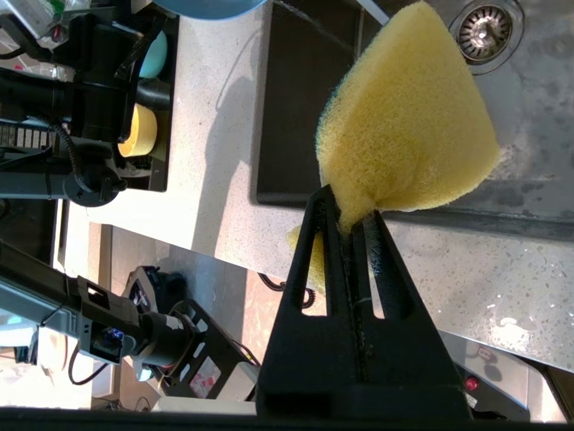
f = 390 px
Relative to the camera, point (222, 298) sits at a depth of 7.7 feet.
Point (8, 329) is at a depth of 6.7 feet.
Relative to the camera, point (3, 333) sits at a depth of 6.7 feet.
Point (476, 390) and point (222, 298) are 5.6 feet apart.
